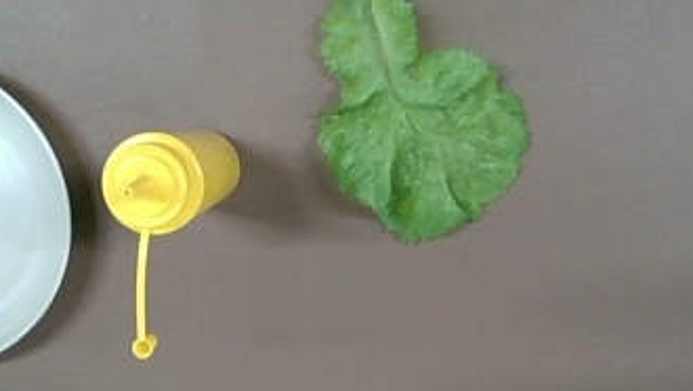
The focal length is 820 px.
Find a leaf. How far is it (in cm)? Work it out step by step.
Location: (427, 139)
Endpoints: (324, 35), (492, 203)
Apparent span = √((492 − 324)² + (203 − 35)²) = 238 px
Real span ≈ 14.4 cm
Depth = focal length × real span / apparent span = 820 × 14.4 / 238 = 49.6 cm
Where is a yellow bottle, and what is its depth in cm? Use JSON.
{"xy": [164, 177], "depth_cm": 36.3}
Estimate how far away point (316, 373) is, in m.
0.532
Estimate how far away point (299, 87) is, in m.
0.501
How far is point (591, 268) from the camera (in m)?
0.507
